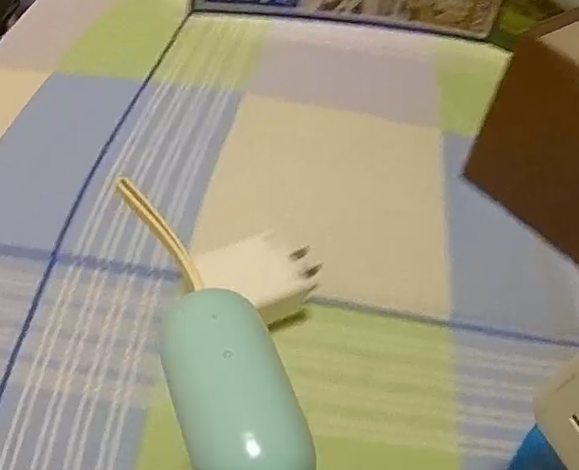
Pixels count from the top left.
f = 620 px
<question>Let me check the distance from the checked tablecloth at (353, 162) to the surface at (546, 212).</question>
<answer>about 12.8 centimetres</answer>
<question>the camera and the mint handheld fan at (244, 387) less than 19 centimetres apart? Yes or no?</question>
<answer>yes</answer>
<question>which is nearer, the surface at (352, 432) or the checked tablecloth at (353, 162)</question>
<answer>the surface at (352, 432)</answer>
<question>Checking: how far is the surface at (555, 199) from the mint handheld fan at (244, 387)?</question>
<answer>about 28.1 centimetres</answer>
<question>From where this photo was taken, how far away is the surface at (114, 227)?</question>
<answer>about 33.6 centimetres</answer>
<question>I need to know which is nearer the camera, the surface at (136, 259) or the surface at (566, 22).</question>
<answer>the surface at (136, 259)</answer>
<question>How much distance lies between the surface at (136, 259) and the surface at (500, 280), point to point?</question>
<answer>about 20.7 centimetres</answer>
